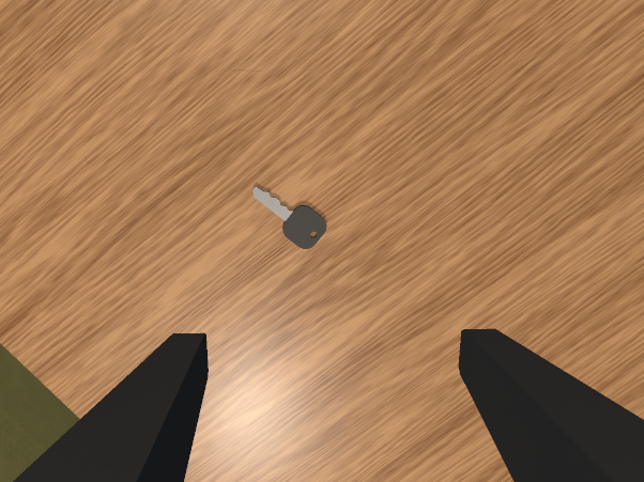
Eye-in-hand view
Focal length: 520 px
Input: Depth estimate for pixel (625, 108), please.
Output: The camera sees pixel (625, 108) at a depth of 31.7 cm.
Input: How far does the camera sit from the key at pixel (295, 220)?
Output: The z-distance from the camera to the key at pixel (295, 220) is 31.4 cm.
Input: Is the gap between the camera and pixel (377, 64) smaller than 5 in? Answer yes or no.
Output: No
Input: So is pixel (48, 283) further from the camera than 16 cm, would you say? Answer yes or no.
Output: Yes
